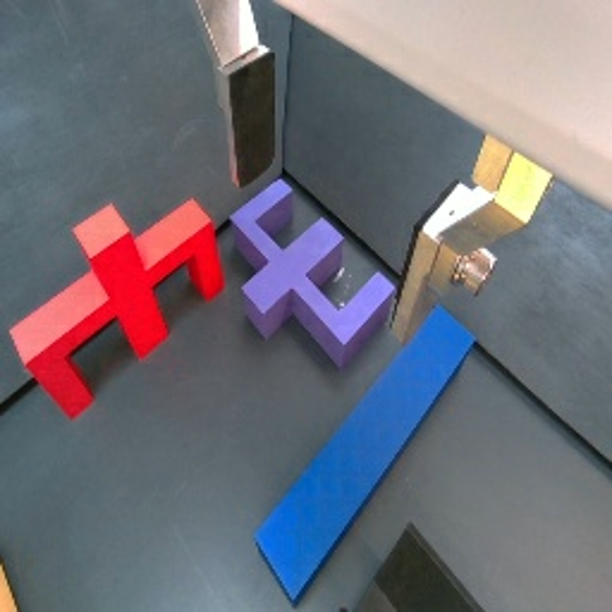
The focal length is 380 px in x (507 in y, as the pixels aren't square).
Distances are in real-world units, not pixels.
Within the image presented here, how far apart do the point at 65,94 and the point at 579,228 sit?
428mm

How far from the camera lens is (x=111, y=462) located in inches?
11.44

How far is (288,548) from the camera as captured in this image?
0.753 feet

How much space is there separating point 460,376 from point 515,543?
0.10 meters

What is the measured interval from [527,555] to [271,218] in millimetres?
305

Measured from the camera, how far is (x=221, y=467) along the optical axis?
0.949ft

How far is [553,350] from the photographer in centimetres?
30.3

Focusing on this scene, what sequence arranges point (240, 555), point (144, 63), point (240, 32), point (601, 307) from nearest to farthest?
1. point (240, 32)
2. point (240, 555)
3. point (601, 307)
4. point (144, 63)

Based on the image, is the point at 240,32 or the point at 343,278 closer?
the point at 240,32

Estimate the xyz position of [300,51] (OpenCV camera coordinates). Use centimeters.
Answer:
(0.1, -22.1, 42.7)

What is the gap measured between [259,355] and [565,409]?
0.26 meters

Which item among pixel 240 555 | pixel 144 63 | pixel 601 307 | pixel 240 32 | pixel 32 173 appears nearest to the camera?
pixel 240 32

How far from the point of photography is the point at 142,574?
25.5cm

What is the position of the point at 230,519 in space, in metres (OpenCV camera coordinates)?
(-0.050, 0.116, 0.272)

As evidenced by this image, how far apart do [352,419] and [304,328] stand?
98 millimetres

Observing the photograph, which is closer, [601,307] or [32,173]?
[601,307]

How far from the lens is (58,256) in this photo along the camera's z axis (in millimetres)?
328

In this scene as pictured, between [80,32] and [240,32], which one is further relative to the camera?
[80,32]

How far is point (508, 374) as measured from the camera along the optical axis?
327mm

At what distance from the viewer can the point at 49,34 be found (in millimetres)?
308

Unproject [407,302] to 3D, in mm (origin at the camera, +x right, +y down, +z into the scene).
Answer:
(39, -2, 134)

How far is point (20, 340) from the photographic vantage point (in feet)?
0.85

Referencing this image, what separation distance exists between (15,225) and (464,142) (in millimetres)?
380
